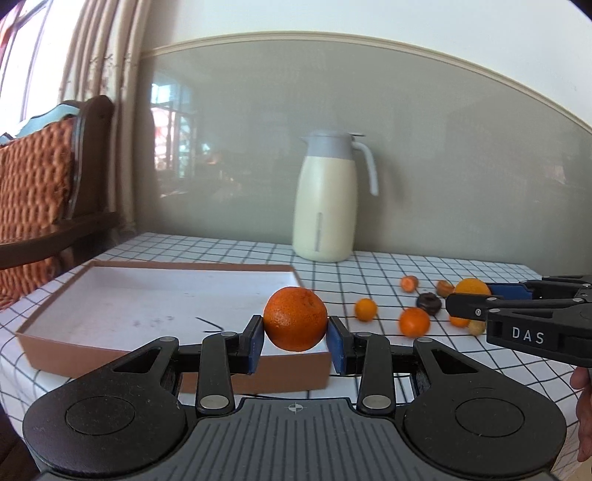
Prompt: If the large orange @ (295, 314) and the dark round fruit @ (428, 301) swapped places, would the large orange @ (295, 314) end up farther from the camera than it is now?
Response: yes

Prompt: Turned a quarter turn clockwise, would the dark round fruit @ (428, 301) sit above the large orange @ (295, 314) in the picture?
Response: no

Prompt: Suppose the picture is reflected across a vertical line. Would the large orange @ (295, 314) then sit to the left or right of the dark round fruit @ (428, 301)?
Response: right

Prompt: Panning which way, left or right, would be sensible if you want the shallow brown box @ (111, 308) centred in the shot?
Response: left

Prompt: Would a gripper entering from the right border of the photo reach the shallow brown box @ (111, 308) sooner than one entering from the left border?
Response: no

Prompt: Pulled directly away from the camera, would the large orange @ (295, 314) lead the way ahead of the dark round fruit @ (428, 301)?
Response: no

